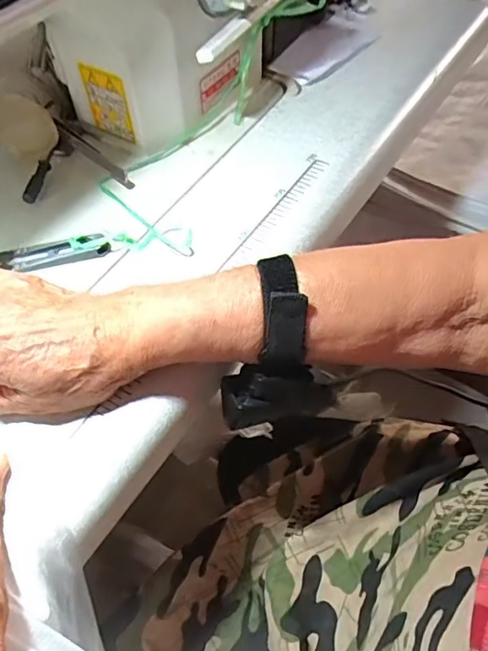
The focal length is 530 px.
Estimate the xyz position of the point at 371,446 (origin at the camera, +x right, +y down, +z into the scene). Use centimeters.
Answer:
(11.2, 10.8, 45.6)

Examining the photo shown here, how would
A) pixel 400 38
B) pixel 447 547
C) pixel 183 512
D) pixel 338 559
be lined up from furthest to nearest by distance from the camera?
pixel 183 512 → pixel 400 38 → pixel 338 559 → pixel 447 547

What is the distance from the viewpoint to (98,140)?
1.520 feet

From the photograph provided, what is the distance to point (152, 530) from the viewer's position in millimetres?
873

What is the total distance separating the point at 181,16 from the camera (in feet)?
1.313

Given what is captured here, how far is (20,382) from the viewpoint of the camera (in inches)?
11.16

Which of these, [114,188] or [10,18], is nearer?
[10,18]

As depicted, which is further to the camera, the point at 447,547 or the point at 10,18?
the point at 447,547

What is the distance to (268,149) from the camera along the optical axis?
447 millimetres

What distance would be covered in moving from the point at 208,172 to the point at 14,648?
13.98 inches

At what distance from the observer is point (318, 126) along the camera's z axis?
0.464 m

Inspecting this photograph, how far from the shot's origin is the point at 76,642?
0.859ft

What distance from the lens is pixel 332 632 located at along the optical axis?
38.3cm

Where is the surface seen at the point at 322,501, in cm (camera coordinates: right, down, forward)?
(7.1, 15.9, 45.6)

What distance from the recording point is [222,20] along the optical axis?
412 mm

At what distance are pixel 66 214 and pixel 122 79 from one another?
10.3 cm

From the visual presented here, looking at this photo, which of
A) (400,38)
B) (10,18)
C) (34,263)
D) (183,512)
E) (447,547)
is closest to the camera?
(10,18)

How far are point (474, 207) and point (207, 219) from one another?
1.224 ft

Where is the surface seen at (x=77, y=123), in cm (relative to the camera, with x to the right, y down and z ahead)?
(-14.0, -16.4, 47.1)

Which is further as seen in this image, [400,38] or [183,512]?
[183,512]

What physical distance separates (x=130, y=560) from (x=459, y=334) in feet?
2.084

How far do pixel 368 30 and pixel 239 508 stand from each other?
1.439 feet

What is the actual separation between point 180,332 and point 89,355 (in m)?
0.052
